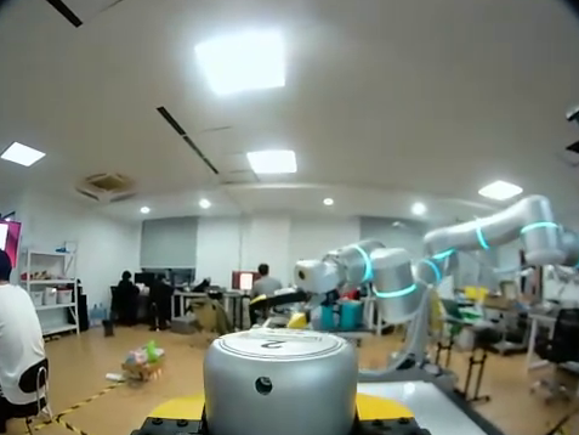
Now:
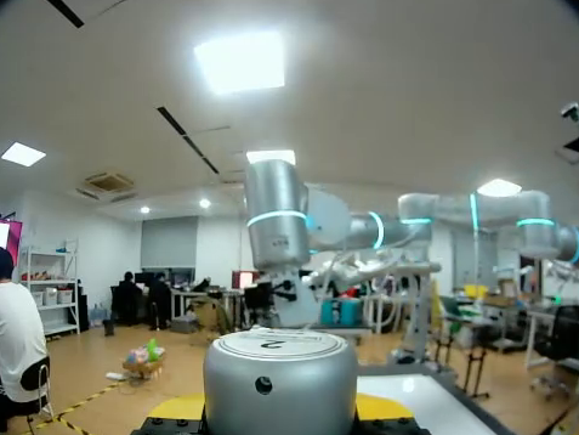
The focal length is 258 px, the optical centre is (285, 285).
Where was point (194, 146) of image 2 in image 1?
[194, 146]
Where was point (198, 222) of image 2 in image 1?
[198, 223]
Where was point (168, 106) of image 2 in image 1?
[167, 106]
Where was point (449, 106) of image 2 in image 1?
[451, 107]
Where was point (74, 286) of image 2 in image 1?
[74, 286]
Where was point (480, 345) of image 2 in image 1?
[480, 348]
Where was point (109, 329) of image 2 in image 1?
[109, 330]
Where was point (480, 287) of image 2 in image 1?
[480, 288]
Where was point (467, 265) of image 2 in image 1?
[469, 267]
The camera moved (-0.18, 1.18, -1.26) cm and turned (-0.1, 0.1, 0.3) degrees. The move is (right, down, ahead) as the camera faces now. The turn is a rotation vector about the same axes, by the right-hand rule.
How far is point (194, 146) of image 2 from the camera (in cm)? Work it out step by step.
Match in image 1: (194, 146)
Lens distortion: too large to triangulate
Depth by eye ≈ 263.1 cm
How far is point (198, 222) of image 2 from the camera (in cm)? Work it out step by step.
Match in image 1: (198, 223)
Lens distortion: small
Corrected for the turn = (198, 223) rotated by (0.1, -0.1, -0.3) degrees = (197, 223)
Parallax in x = 197 - 198 = -1 px, too small to triangulate
Depth by eye ≈ 518.1 cm
